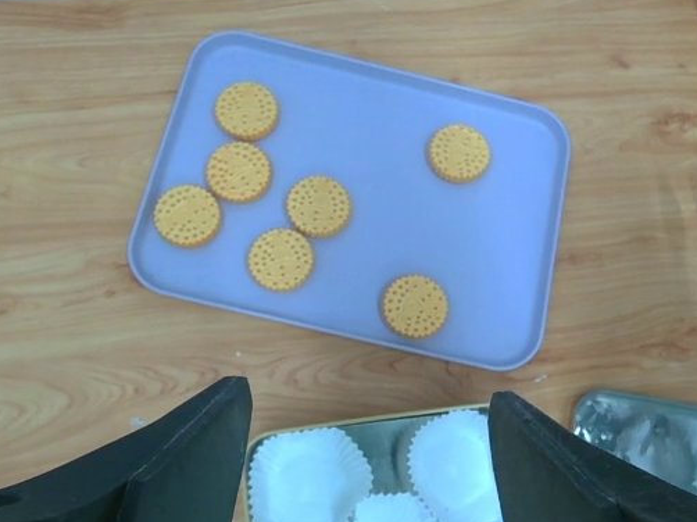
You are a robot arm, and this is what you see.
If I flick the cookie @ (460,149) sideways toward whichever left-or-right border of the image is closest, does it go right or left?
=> right
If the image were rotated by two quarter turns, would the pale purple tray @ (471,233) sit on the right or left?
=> left
